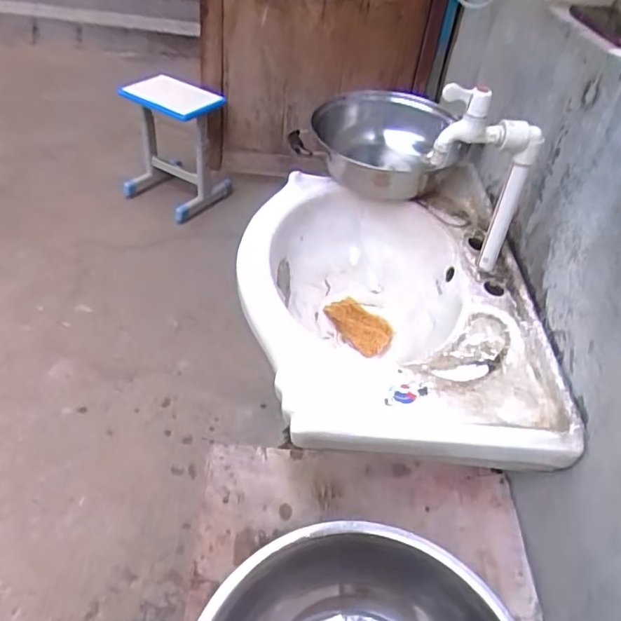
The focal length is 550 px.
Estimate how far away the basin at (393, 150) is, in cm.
97.3
